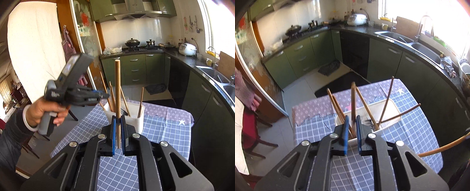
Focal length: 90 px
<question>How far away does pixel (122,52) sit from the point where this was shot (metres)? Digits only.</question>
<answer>1.69</answer>
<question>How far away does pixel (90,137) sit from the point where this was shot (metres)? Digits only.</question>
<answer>0.41</answer>
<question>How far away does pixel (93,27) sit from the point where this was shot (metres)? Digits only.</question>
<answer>1.39</answer>
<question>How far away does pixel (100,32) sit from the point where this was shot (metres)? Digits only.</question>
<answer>1.74</answer>
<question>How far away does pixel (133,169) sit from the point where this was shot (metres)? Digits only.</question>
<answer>0.26</answer>
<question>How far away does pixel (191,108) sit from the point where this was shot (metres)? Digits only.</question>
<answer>0.78</answer>
